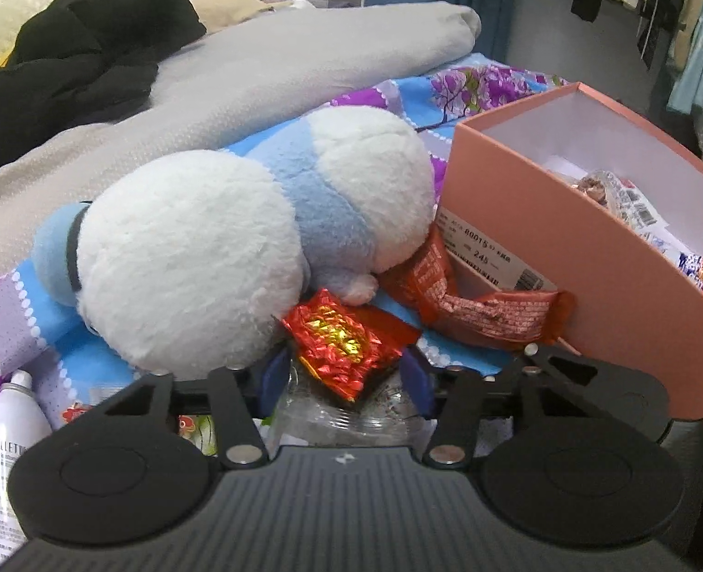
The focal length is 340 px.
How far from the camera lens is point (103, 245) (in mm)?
134

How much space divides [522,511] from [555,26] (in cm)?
252.2

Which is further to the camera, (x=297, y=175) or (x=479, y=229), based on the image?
(x=479, y=229)

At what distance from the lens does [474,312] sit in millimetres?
185

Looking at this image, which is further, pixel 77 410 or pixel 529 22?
pixel 529 22

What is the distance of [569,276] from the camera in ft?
0.545

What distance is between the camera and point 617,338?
0.155m

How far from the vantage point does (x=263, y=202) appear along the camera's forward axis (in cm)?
15.8

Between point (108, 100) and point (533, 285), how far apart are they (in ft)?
1.555

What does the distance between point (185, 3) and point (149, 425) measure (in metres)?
0.675

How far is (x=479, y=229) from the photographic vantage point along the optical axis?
0.200m

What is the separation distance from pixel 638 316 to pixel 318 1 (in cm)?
123.9

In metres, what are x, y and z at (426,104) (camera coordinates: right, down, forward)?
(0.099, -0.235, 0.401)

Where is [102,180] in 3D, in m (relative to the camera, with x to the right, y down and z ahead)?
(-0.206, -0.085, 0.221)

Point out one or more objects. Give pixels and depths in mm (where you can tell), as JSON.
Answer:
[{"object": "clear plastic wrapper", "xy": [347, 415]}, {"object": "white spray bottle", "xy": [6, 451]}, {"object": "orange-red bar wrapper", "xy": [480, 309], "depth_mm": 184}, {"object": "white-and-blue plush toy", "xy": [237, 254], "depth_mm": 145}, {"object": "crinkled red foil packet", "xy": [342, 345], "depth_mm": 146}, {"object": "pink box", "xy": [554, 239], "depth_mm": 163}]

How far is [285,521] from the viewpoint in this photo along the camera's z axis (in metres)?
0.046

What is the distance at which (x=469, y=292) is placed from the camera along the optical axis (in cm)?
23.1

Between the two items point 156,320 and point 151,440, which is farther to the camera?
point 156,320
